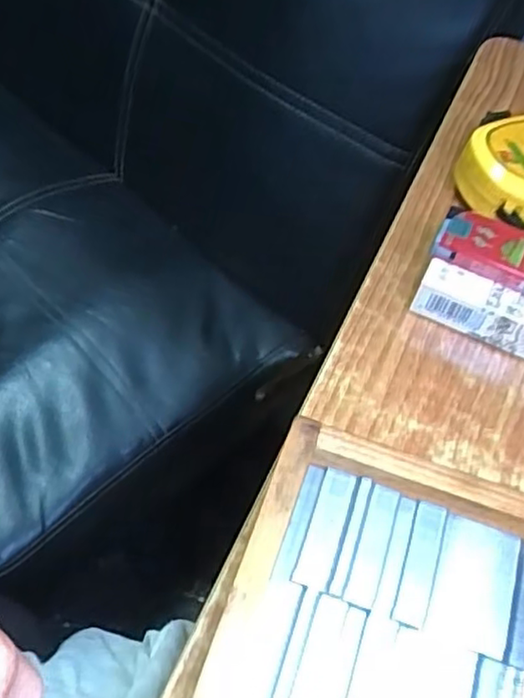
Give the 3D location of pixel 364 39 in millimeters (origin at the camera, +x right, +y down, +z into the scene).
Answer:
(88, -267, 624)

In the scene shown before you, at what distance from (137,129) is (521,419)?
0.758 m

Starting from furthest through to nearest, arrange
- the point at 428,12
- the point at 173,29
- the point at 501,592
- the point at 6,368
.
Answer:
the point at 173,29 > the point at 6,368 > the point at 428,12 > the point at 501,592

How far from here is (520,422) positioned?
0.321 metres

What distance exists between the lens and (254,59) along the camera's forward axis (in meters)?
0.720

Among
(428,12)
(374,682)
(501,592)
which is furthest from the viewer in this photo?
(428,12)

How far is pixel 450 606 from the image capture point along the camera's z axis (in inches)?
10.17

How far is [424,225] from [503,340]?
88 mm

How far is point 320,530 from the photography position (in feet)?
0.886

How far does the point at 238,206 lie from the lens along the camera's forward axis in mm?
809

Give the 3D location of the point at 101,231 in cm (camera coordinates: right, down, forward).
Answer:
(-19.8, -14.3, 83.2)

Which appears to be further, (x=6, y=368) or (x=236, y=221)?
(x=236, y=221)

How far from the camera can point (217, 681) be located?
0.219 m

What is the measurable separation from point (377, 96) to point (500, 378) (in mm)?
402

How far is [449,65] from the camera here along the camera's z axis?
0.635 m

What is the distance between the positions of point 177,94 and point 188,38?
0.088 metres

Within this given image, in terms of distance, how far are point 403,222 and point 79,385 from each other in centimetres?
44.1

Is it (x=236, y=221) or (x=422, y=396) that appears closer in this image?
(x=422, y=396)

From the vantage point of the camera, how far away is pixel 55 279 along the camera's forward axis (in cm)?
78.8

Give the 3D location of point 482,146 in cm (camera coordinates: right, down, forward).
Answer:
(11.7, -10.7, 38.0)

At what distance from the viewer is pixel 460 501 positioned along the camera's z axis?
27.2 centimetres

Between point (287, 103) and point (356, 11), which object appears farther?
point (287, 103)
